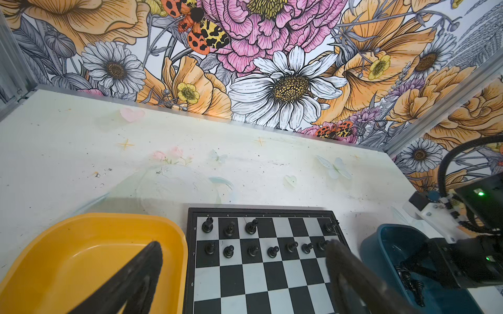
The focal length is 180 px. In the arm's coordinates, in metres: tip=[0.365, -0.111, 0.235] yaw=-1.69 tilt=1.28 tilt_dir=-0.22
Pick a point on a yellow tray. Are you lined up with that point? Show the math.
Yellow tray: pixel (82, 250)
Spot straight below the gripper: (193, 311)
Error right in the picture ≈ -0.158 m
Error up in the picture ≈ 0.055 m
Picture right, in the arm's axes = (cos(yaw), sin(yaw)) = (cos(-1.69), sin(-1.69)) = (-0.119, -0.993)
Picture up, in the arm's axes = (-sin(yaw), cos(yaw)) = (0.993, -0.119)
Move = error right × picture right + error up × picture up = -0.158 × (-0.119, -0.993) + 0.055 × (0.993, -0.119) = (0.073, 0.150) m
Goal = tip + move = (0.365, -0.111) + (0.073, 0.150) = (0.438, 0.039) m
Length of the move = √(0.073² + 0.150²) = 0.167 m
Lined up (within 0.02 m)? 0.167 ≥ 0.02, so no
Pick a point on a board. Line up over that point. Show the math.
Board: pixel (241, 284)
Spot straight below the gripper: (193, 311)
Error right in the picture ≈ 0.062 m
Error up in the picture ≈ 0.028 m
Picture right, in the arm's axes = (cos(yaw), sin(yaw)) = (cos(-1.69), sin(-1.69)) = (-0.119, -0.993)
Picture up, in the arm's axes = (-sin(yaw), cos(yaw)) = (0.993, -0.119)
Move = error right × picture right + error up × picture up = 0.062 × (-0.119, -0.993) + 0.028 × (0.993, -0.119) = (0.020, -0.065) m
Goal = tip + move = (0.365, -0.111) + (0.020, -0.065) = (0.385, -0.176) m
Length of the move = √(0.020² + (-0.065)²) = 0.068 m
Lined up before moving (within 0.02 m)? 0.068 ≥ 0.02, so no
